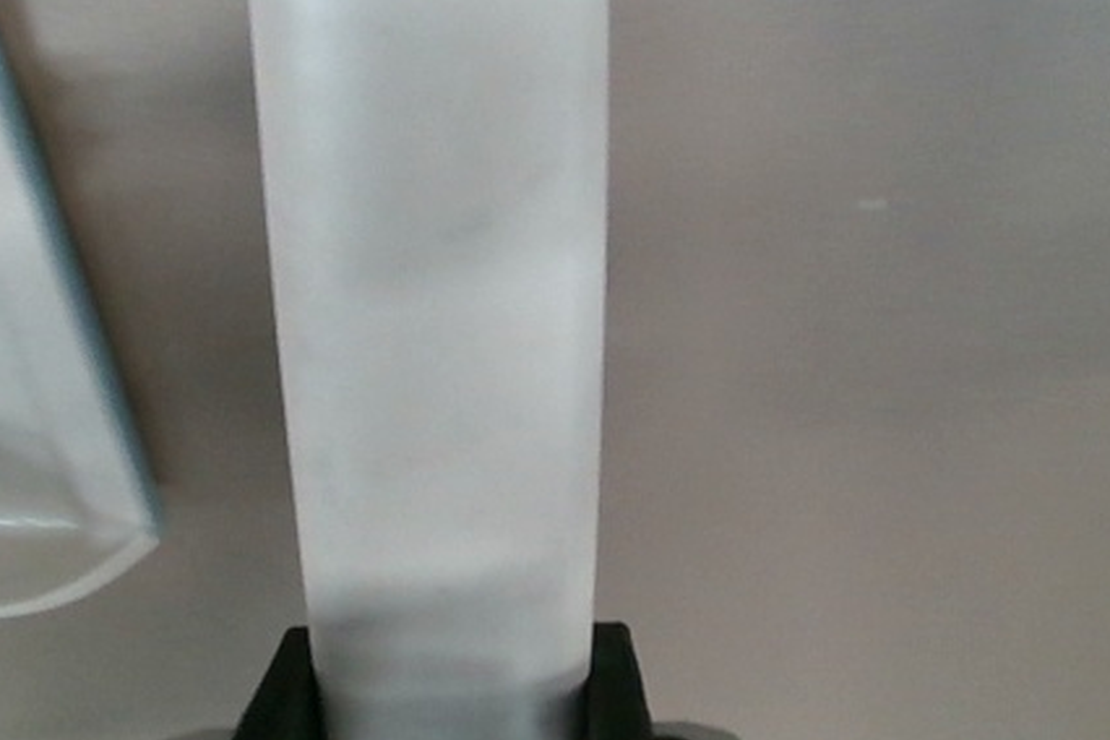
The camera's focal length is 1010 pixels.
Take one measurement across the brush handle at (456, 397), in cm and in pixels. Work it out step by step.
Actual span ≈ 4.2 cm
Edge pixels: (285, 397), (600, 397)
Span in the image = 600 - 285 = 315 px
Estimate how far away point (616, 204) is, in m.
0.28
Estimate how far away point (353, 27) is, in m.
0.11
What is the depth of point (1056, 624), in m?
0.32
